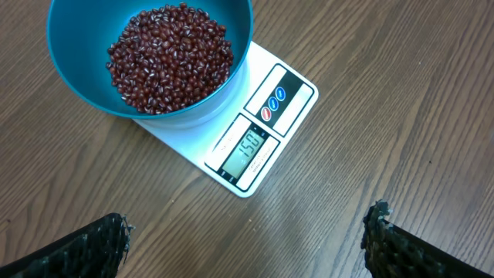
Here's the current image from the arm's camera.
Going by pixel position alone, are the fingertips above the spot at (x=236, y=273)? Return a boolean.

true

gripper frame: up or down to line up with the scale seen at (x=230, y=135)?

down

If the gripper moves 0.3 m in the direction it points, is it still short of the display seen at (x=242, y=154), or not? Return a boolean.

false

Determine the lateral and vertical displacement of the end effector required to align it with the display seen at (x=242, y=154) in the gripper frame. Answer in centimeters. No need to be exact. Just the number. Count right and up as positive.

(-1, -6)

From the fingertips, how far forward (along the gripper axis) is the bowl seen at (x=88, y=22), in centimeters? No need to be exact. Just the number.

18

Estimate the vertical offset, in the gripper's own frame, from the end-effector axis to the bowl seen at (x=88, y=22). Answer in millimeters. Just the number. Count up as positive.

68

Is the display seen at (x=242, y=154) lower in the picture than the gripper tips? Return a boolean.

false

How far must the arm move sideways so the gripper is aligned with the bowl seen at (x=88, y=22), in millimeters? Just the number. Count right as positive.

-149

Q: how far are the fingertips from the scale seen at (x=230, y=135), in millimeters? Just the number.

179

